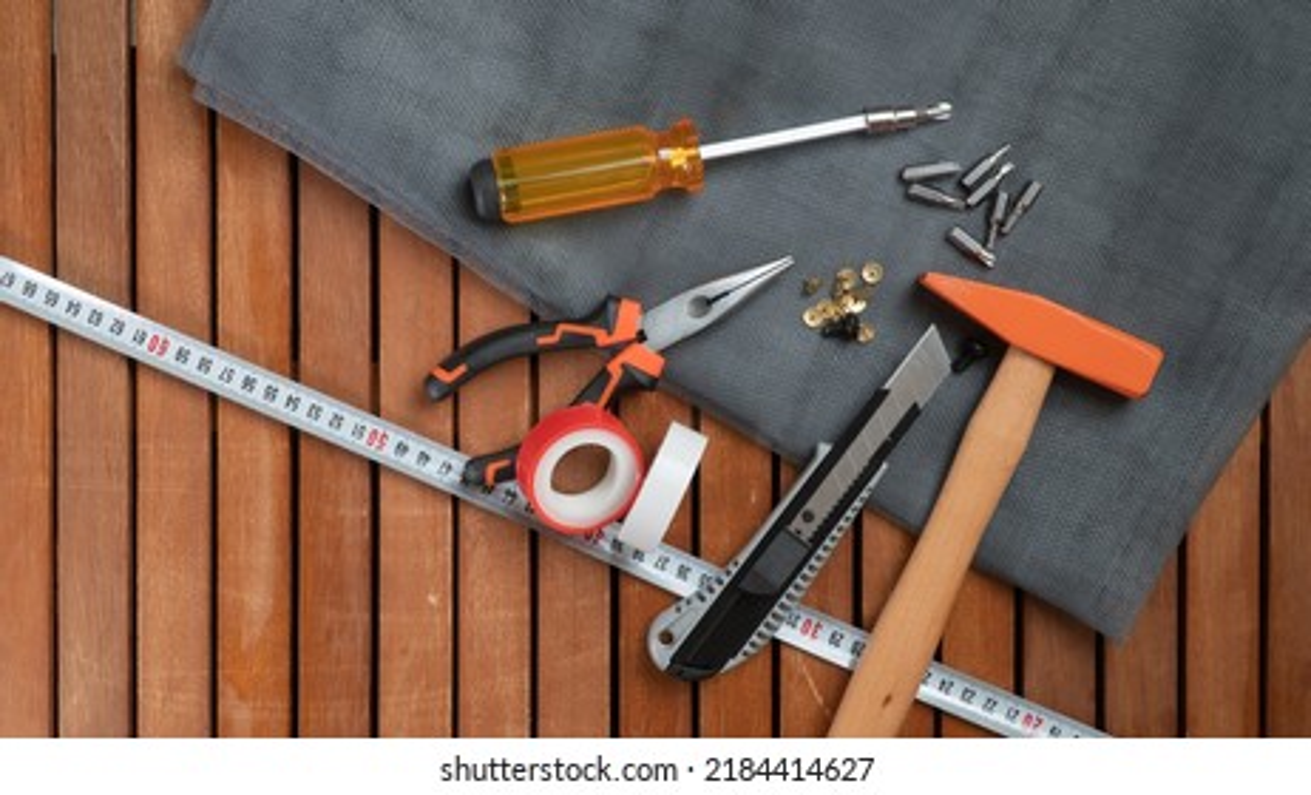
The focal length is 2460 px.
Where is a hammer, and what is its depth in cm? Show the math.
Position in the image: (977, 484)
Edges: (852, 733), (1062, 308)
Span in the image = √((1062 - 852)² + (733 - 308)²) = 474 px
Real span ≈ 20.1 cm
Depth = focal length × real span / span in the image = 2460 × 20.1 / 474 = 104.3 cm
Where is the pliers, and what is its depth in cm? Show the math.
Position in the image: (608, 336)
Edges: (432, 398), (790, 265)
Span in the image = √((790 - 432)² + (398 - 265)²) = 382 px
Real span ≈ 15.9 cm
Depth = focal length × real span / span in the image = 2460 × 15.9 / 382 = 102.4 cm
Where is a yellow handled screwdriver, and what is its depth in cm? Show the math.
Position in the image: (639, 166)
Edges: (475, 194), (946, 109)
Span in the image = √((946 - 475)² + (194 - 109)²) = 479 px
Real span ≈ 19.8 cm
Depth = focal length × real span / span in the image = 2460 × 19.8 / 479 = 101.7 cm
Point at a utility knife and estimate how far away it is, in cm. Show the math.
Position in the image: (795, 532)
Edges: (676, 677), (946, 350)
Span in the image = √((946 - 676)² + (677 - 350)²) = 424 px
Real span ≈ 17.9 cm
Depth = focal length × real span / span in the image = 2460 × 17.9 / 424 = 103.9 cm
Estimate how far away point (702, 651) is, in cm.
104.3
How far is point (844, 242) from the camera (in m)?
1.047
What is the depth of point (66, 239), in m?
1.040
